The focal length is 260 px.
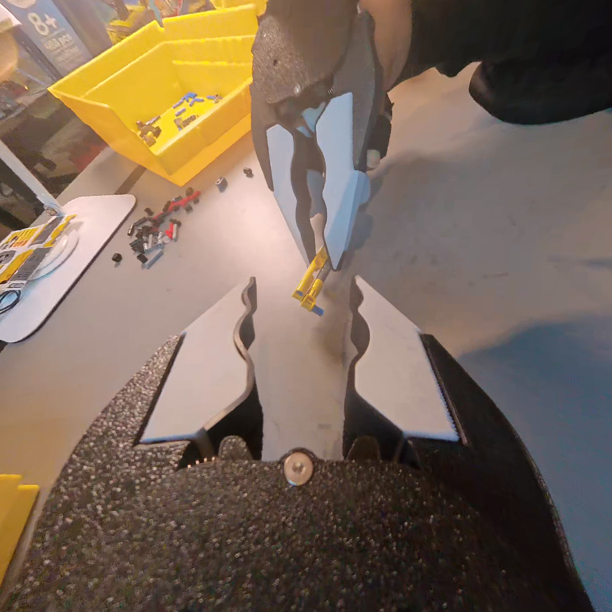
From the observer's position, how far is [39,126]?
4.191ft

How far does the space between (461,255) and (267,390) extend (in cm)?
16.7

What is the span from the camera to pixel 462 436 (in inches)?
2.44

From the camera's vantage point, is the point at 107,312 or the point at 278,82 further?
the point at 107,312

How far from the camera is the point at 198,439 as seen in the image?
2.42 inches

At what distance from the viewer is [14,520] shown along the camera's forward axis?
0.166 metres

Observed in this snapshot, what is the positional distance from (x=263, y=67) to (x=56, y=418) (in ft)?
1.010

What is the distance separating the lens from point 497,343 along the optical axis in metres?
0.151

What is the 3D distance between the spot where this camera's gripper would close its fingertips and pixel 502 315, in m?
0.123

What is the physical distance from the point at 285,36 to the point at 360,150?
0.084 metres

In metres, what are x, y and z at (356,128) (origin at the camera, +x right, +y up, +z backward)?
(0.029, 0.102, -0.147)

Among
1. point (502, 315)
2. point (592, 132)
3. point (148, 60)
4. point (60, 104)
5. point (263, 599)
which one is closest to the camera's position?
point (263, 599)

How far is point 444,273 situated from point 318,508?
0.177 meters

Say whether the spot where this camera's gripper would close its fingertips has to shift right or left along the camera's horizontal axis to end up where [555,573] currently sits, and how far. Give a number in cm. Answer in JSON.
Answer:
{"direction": "right", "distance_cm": 4.1}

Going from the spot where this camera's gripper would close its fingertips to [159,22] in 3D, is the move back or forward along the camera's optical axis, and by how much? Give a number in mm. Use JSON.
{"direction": "forward", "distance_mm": 307}

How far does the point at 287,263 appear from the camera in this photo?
0.743ft

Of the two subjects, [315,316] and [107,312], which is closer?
[315,316]

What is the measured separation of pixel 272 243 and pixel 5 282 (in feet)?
1.142

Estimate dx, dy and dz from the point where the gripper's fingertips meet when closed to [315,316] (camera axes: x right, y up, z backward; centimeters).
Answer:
(0.7, -2.2, -4.1)

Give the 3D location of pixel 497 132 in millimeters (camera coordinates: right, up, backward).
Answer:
(176, 160, -236)

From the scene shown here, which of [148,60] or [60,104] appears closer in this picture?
[148,60]

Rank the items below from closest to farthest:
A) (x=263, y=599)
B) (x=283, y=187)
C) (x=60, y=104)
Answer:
1. (x=263, y=599)
2. (x=283, y=187)
3. (x=60, y=104)

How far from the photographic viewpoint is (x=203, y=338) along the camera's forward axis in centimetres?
9.1

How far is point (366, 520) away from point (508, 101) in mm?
338

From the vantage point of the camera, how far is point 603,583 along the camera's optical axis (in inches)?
3.93

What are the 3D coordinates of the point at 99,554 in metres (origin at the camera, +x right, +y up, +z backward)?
(-0.033, -0.040, -0.041)

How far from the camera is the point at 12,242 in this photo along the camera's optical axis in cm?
40.0
